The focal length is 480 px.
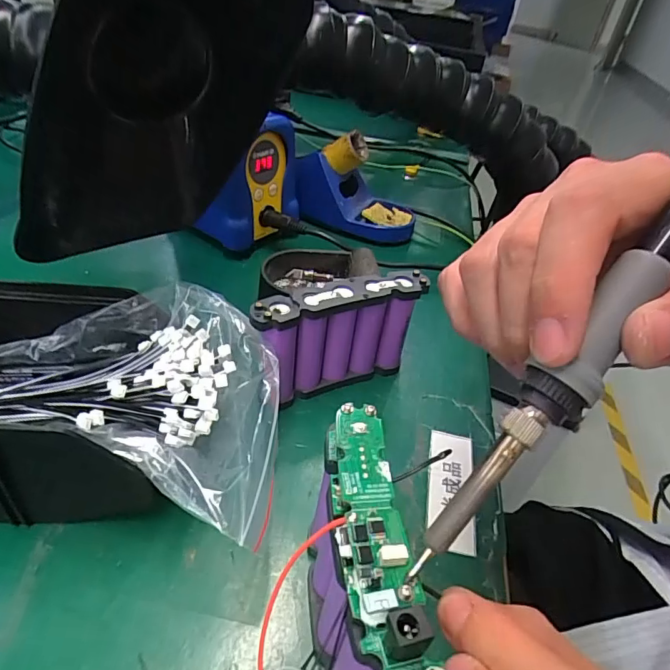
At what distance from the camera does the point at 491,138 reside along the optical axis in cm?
54.1

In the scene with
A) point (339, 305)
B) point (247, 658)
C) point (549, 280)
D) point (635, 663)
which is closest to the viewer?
point (549, 280)

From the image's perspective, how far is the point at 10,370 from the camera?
0.27m

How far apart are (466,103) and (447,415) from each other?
0.38 meters

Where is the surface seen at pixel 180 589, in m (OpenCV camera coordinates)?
(-0.071, 0.116, 0.219)

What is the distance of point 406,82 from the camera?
19.49 inches

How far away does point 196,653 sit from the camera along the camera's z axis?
0.659 ft

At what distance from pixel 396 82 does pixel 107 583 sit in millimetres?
518

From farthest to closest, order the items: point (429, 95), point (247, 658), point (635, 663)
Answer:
1. point (429, 95)
2. point (635, 663)
3. point (247, 658)

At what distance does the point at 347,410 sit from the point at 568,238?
0.10 m

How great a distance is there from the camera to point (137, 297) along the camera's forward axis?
0.27m

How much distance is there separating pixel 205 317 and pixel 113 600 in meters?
0.15

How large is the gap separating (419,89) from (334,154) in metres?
0.12

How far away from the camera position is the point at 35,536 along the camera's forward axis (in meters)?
0.23

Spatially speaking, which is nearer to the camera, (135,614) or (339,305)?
(135,614)

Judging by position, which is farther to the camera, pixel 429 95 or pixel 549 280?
pixel 429 95

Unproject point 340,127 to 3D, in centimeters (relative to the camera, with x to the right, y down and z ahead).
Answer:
(0.9, -35.0, 80.8)

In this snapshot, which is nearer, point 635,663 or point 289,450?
point 289,450

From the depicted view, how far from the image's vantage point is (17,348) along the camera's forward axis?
0.27 metres

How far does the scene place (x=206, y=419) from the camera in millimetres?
227

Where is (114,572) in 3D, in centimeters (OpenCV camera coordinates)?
(-10.2, 11.0, 22.2)

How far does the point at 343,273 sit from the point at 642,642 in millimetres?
351

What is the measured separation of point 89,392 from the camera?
242 mm
